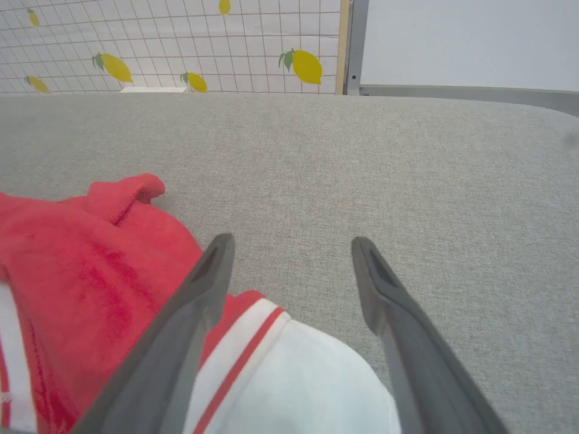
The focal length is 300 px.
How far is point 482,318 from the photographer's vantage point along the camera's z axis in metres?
0.169

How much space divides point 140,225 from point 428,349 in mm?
179

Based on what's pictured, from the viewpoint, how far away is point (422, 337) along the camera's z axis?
0.068 m

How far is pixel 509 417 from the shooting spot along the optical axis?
0.137 metres

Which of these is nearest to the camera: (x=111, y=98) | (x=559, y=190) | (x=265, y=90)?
(x=559, y=190)

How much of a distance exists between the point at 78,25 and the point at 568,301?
1.158m

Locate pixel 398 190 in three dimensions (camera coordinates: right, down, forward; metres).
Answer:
(0.088, -0.021, 0.239)

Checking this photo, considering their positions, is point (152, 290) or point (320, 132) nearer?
point (152, 290)

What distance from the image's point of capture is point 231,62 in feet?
2.731

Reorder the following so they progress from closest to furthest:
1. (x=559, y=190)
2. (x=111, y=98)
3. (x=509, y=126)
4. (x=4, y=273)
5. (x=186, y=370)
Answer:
(x=186, y=370) < (x=4, y=273) < (x=559, y=190) < (x=509, y=126) < (x=111, y=98)

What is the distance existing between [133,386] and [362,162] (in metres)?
0.244

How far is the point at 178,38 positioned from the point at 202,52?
72 millimetres

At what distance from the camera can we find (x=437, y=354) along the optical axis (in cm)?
6.4

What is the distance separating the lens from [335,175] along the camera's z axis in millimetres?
254

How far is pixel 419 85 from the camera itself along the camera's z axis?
98.8cm

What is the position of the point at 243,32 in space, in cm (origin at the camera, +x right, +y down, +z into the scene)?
(-12.0, -48.4, 76.8)

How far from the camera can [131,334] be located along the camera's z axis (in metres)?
0.130

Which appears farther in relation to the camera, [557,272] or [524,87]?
[524,87]

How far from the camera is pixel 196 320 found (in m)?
0.073

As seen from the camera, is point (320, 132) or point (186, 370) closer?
point (186, 370)

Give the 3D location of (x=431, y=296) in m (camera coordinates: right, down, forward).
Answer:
(0.085, 0.047, 0.178)

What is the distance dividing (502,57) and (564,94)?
0.261 metres

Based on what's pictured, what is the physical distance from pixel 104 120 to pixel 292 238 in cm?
28.7
